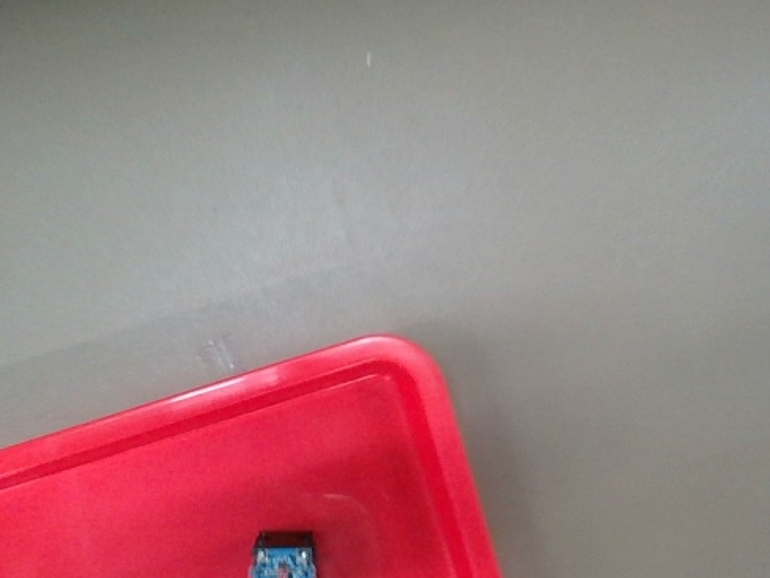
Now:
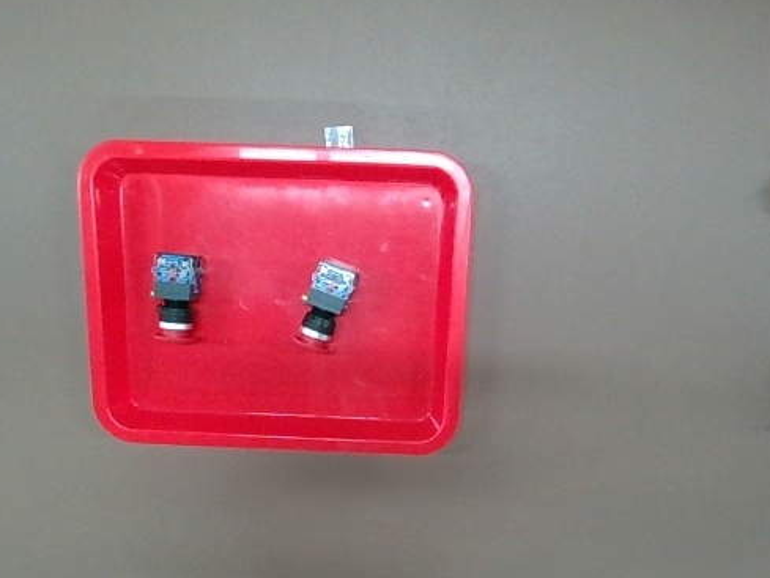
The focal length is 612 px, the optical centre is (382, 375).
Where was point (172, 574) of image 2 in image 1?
out of view
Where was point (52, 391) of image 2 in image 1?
out of view
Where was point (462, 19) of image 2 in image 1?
[335, 137]
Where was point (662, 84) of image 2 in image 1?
[636, 131]
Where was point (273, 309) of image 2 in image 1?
out of view
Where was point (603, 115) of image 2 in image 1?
[575, 198]
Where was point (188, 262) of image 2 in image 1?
out of view
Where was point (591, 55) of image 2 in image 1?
[529, 126]
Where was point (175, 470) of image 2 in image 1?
out of view
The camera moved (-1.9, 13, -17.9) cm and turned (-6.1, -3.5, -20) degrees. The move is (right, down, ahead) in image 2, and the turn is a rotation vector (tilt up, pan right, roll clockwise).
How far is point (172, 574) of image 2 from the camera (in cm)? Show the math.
Match in image 1: out of view, so can't triangulate
Depth by eye ≈ 61.9 cm
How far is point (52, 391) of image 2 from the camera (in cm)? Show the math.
Match in image 1: out of view, so can't triangulate
Depth by eye ≈ 57.9 cm
